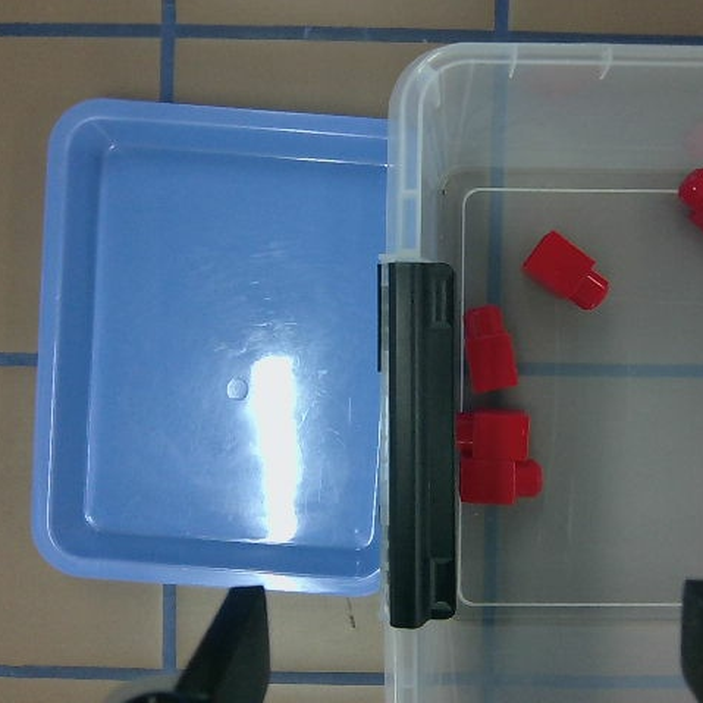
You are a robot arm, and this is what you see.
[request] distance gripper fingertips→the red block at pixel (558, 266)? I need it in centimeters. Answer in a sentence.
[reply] The red block at pixel (558, 266) sits 33.5cm from the gripper's fingertips.
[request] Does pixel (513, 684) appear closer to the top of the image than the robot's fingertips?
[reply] No.
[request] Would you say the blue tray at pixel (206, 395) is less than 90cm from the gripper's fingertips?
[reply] yes
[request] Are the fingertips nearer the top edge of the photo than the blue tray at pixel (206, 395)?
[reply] No.
